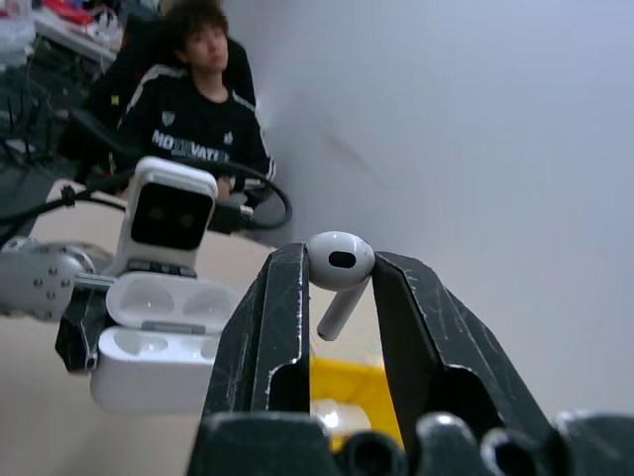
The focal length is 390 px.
**is the camera less than 170 mm away from the spot at (x=325, y=247)
Reply YES or NO.**
YES

**the depth at the spot at (x=144, y=298) in millimeters? Use a full sentence.**
In camera coordinates, the spot at (x=144, y=298) has a depth of 148 mm.

**The spot at (x=460, y=303) and the spot at (x=306, y=256): which of them is farther from the lens? Use a full sentence.**
From the camera's viewpoint, the farther of the spot at (x=460, y=303) and the spot at (x=306, y=256) is the spot at (x=306, y=256).

